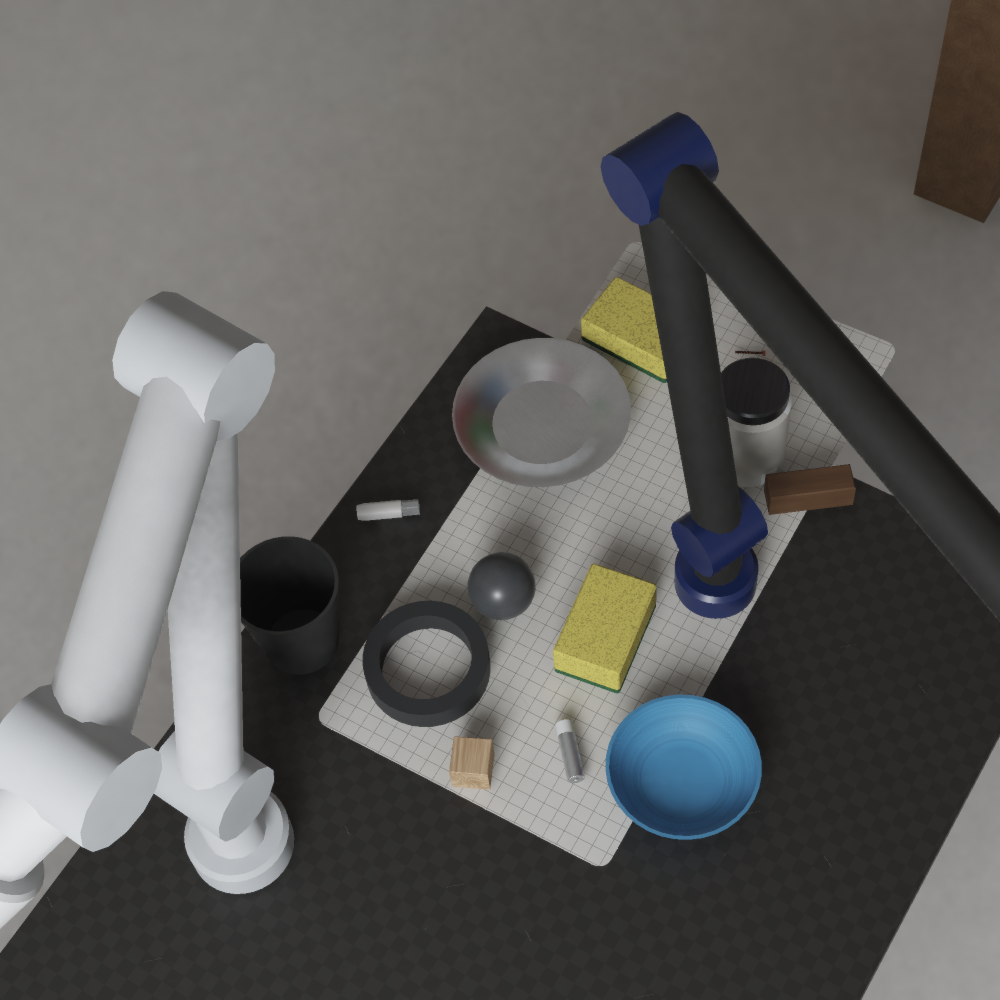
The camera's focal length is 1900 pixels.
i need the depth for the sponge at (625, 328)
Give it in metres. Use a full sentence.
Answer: Relative to the camera, the sponge at (625, 328) sits at a depth of 1.70 m.
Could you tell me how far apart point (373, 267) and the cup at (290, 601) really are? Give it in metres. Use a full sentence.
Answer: In the real scene, point (373, 267) and the cup at (290, 601) are separated by 1.44 m, point to point.
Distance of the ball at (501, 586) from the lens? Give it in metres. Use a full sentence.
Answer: The z-distance from the camera to the ball at (501, 586) is 1.55 m.
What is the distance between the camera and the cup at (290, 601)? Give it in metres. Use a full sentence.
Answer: The camera sees the cup at (290, 601) at a depth of 1.60 m.
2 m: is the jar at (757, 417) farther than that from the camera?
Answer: No.
